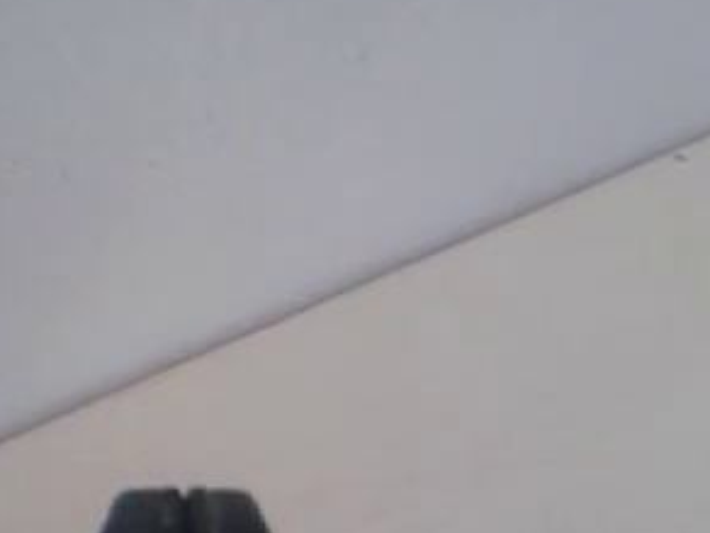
camera-to-spot at pixel (x=387, y=449) distance: 0.229 metres
range delta the spot at pixel (x=62, y=71) minus the spot at pixel (x=183, y=522): 0.050 metres
depth at the spot at pixel (x=652, y=278): 0.265 metres
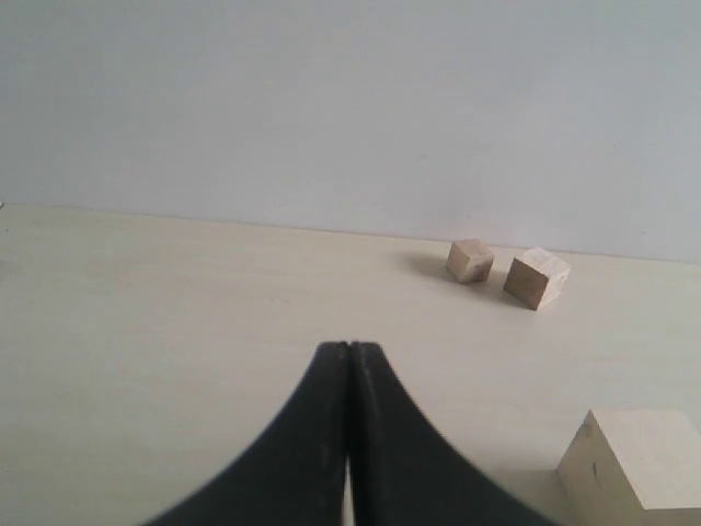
camera-to-spot at pixel (x=181, y=317) distance: 0.562 metres
range delta the spot at pixel (x=501, y=50) minus the spot at pixel (x=445, y=499): 0.543 metres
depth at the spot at pixel (x=106, y=107): 0.628 metres
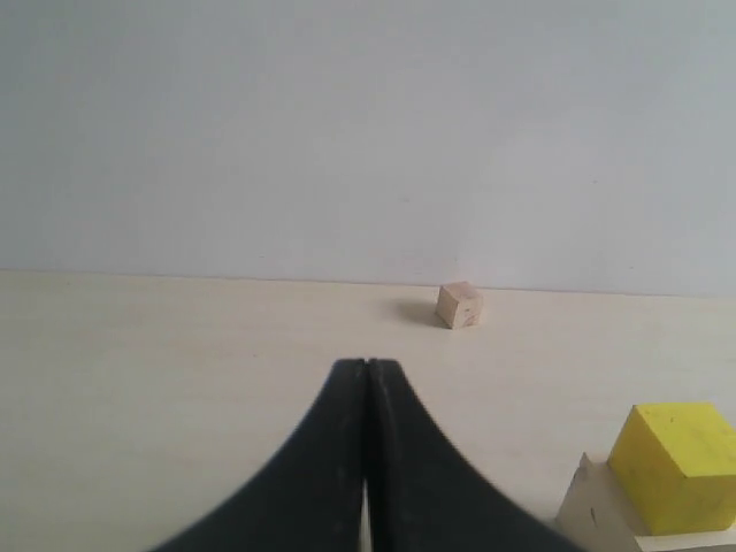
camera-to-spot at pixel (x=409, y=83) distance: 0.624 metres
range delta the spot at pixel (x=51, y=197) minus the spot at pixel (x=98, y=21): 0.089 metres
depth at the spot at pixel (x=489, y=87): 0.636 metres
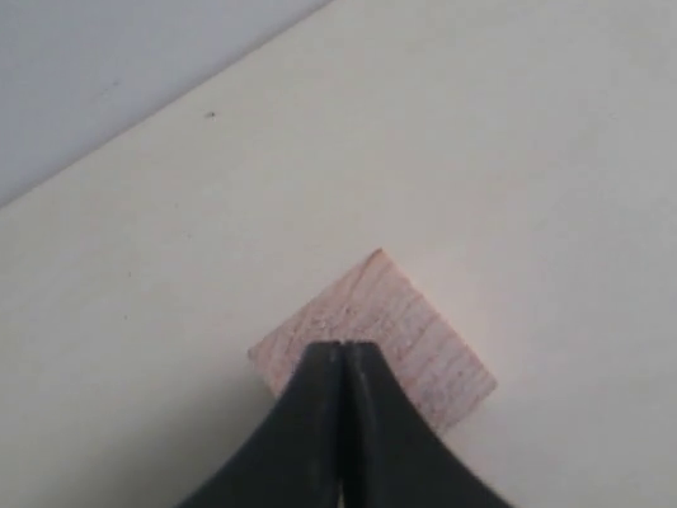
camera-to-spot at pixel (x=210, y=445) distance: 0.173 metres
range delta the spot at pixel (x=424, y=42) minus the spot at pixel (x=380, y=447): 0.131 metres
depth at the spot at pixel (x=521, y=140): 0.195 metres
